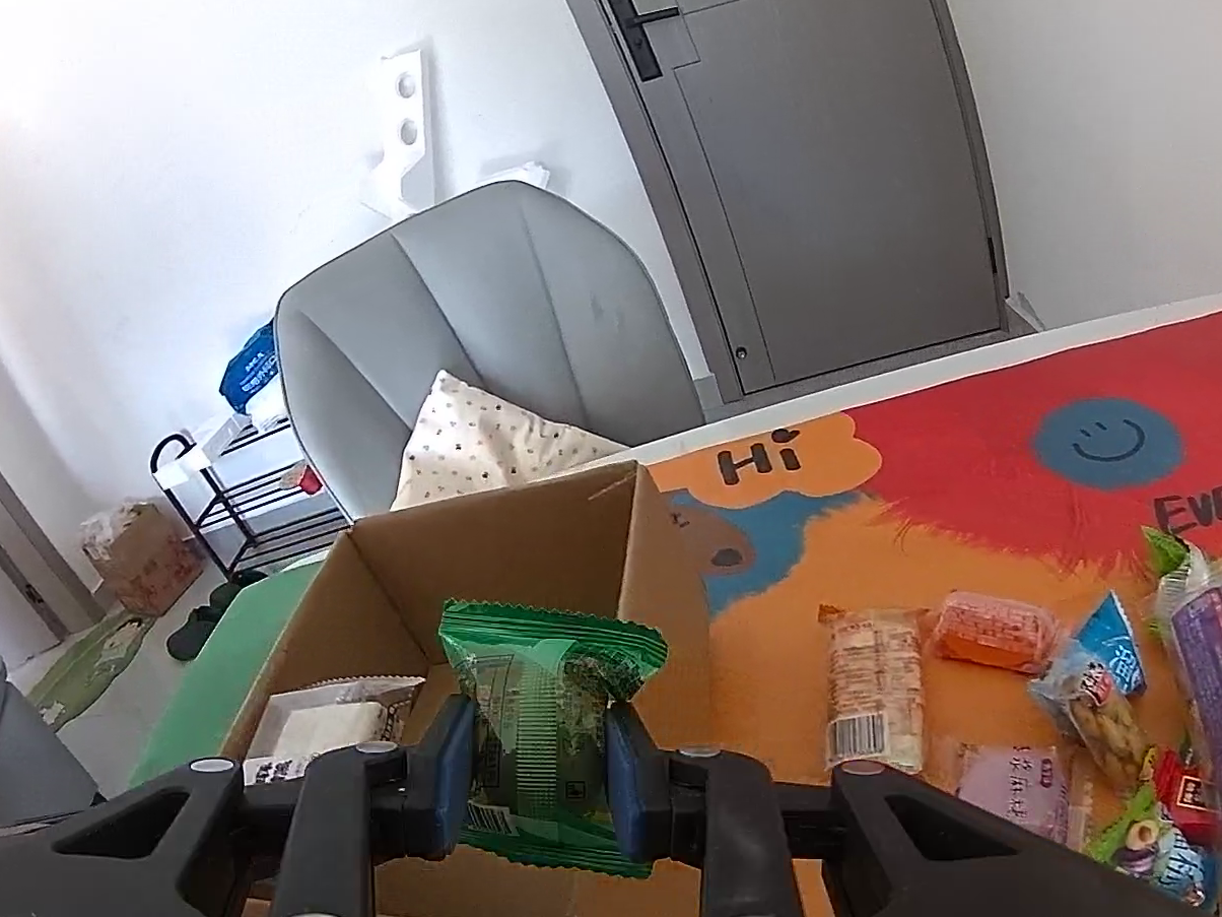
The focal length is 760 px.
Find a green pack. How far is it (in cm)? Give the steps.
Pixel: (541, 677)
Opposite edges: (535, 864), (556, 610)
Size in the image = sqrt((556 - 535)**2 + (864 - 610)**2) = 255 px
Real size ~ 4.8 cm
Distance from the camera = focal length * real size / size in the image = 760 * 4.8 / 255 = 14.3 cm
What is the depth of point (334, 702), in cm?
24.8
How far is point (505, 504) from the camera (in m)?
0.336
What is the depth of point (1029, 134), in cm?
120.6
